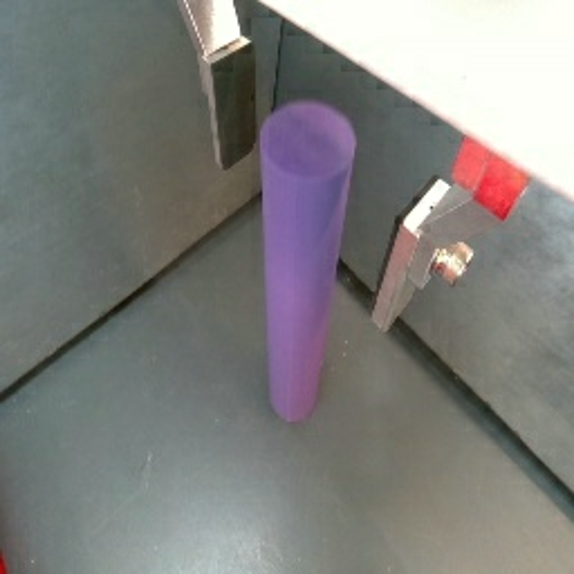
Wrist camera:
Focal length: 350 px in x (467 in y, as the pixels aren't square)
depth gap the surface at (142, 276) vs the surface at (122, 429) - 0.04 m.
the surface at (317, 492) depth from viewpoint - 0.21 m.
the surface at (153, 323) camera distance - 0.26 m.
the surface at (126, 146) distance from the surface at (445, 227) - 0.23 m.
the surface at (366, 110) distance from viewpoint - 0.27 m.
